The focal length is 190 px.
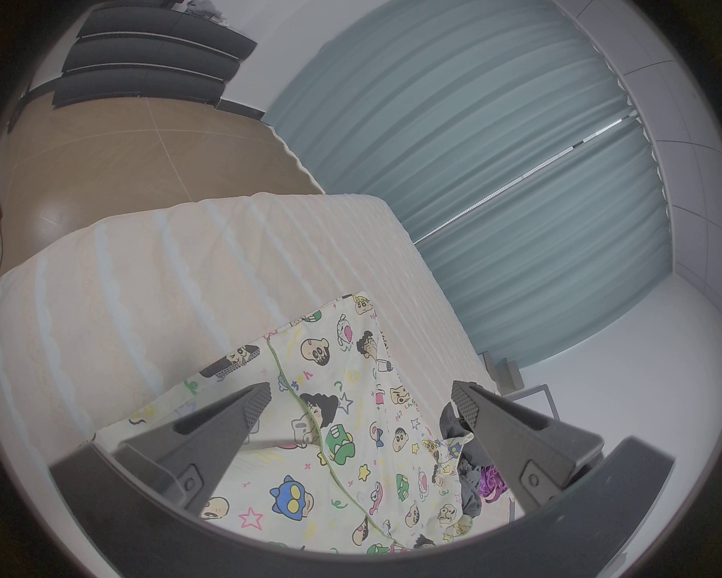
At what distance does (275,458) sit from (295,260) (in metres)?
0.266

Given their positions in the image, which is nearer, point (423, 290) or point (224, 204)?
point (224, 204)

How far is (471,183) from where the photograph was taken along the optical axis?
1.074 meters

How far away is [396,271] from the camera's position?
65.1cm

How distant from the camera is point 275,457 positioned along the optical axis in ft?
0.435

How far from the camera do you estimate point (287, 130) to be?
50.65 inches

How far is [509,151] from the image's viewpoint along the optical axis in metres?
0.891

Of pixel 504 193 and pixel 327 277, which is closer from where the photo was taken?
pixel 327 277

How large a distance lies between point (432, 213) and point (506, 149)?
678 millimetres

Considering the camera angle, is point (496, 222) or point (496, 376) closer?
point (496, 222)

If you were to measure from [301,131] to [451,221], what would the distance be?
1374 millimetres

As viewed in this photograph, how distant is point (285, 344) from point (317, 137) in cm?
165.1

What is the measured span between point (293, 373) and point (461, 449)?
20.23 inches

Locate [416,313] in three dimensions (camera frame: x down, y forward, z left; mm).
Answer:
(78, 617, -181)

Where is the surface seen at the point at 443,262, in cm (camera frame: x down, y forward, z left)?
(-19.6, 136.0, -60.8)

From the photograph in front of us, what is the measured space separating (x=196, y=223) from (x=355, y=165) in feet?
4.518

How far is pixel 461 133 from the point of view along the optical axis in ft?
3.134

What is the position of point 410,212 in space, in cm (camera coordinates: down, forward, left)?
(-53.6, 128.6, -35.0)

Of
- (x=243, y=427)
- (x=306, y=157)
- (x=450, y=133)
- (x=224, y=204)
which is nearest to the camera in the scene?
(x=243, y=427)

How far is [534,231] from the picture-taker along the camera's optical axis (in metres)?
1.043

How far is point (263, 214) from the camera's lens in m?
0.295

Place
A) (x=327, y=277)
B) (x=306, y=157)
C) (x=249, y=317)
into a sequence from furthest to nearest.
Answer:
(x=306, y=157)
(x=327, y=277)
(x=249, y=317)

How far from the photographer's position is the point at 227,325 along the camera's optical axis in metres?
0.179
